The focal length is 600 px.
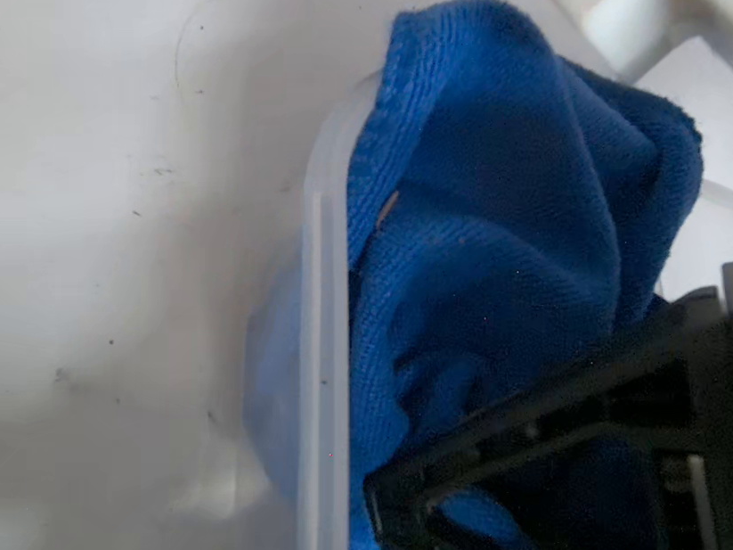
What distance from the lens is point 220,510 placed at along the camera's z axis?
0.133 meters

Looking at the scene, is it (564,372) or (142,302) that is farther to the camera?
(142,302)

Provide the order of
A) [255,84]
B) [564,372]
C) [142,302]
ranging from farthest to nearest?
1. [255,84]
2. [142,302]
3. [564,372]

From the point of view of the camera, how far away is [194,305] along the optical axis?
141 mm

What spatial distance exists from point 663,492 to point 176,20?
0.148m

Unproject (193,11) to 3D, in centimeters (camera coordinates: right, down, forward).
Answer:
(-4.7, -6.5, 16.2)

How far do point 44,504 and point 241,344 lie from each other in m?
0.053

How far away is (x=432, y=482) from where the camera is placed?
0.118 m

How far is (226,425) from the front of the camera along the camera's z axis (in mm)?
138

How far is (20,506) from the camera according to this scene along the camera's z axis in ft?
0.367

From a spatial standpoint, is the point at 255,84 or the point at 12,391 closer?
the point at 12,391

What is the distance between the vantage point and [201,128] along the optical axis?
154 millimetres

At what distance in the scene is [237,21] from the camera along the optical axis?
0.169m

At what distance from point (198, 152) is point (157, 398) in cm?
5.8

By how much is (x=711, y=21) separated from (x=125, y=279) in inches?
4.60

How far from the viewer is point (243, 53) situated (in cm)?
16.7

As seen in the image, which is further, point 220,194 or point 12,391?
point 220,194

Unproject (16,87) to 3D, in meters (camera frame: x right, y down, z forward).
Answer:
(-0.078, -0.038, 0.131)

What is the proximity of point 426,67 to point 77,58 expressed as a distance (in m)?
0.085

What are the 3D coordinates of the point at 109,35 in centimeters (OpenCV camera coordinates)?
(-6.3, -5.4, 14.7)

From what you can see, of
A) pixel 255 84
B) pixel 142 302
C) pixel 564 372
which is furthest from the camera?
pixel 255 84

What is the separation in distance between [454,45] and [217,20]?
0.081 m

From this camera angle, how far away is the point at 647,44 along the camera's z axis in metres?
0.098
